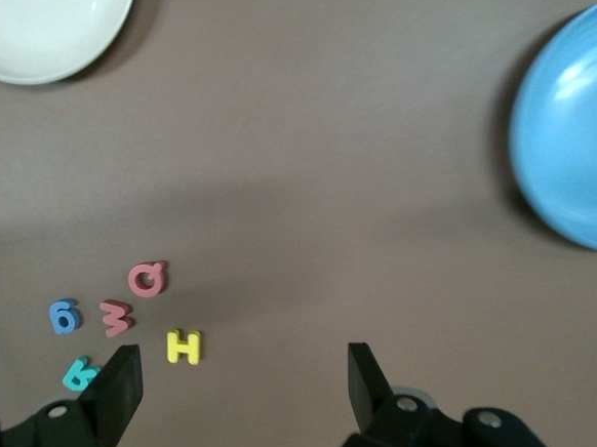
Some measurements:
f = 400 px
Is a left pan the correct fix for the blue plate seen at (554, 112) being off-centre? No
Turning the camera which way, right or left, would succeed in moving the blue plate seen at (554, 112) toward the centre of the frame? Right
